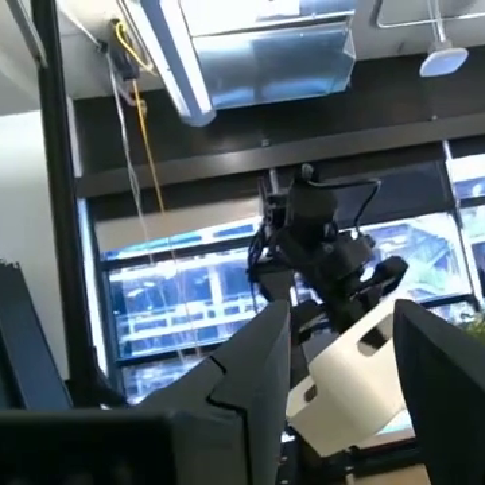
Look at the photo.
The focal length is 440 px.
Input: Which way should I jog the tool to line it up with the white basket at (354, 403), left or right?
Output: right
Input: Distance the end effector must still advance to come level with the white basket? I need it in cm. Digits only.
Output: 23
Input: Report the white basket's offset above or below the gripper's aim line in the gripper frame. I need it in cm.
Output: 22 down
